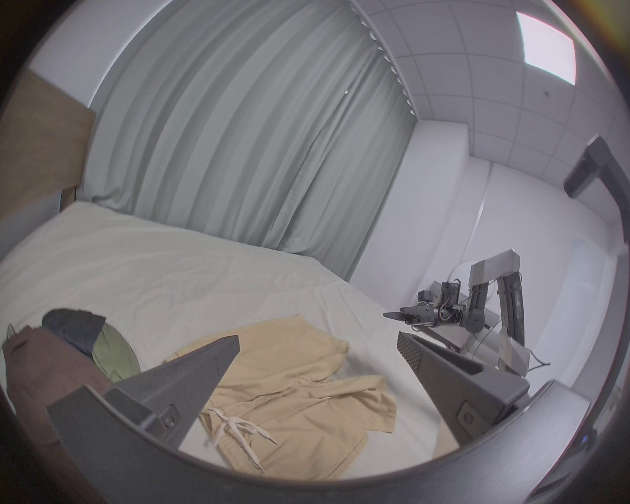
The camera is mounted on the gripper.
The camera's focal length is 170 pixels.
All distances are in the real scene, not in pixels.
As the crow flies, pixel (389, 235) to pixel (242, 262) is 1.89 metres.
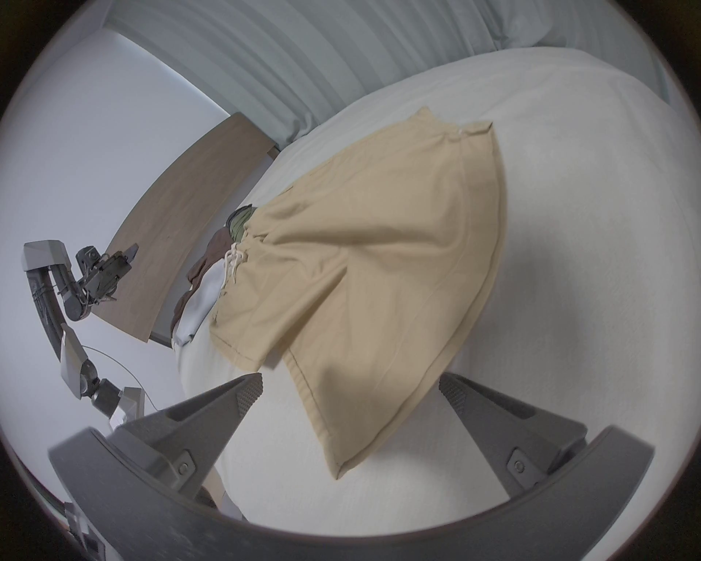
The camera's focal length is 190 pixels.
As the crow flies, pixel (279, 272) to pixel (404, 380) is 0.20 metres.
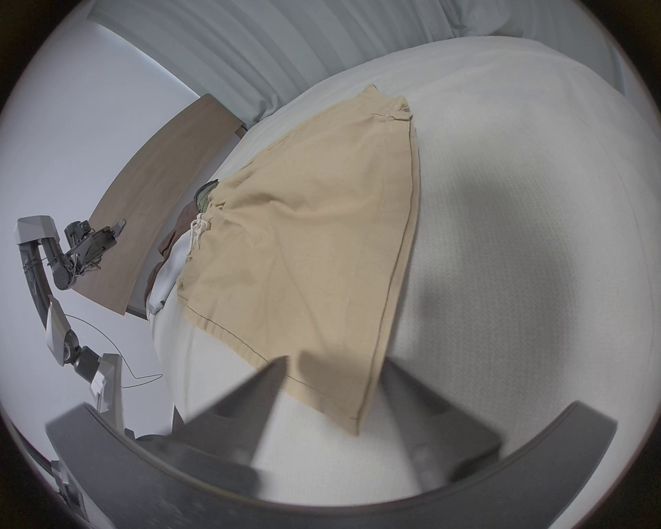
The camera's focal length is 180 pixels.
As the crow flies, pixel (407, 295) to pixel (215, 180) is 0.73 metres.
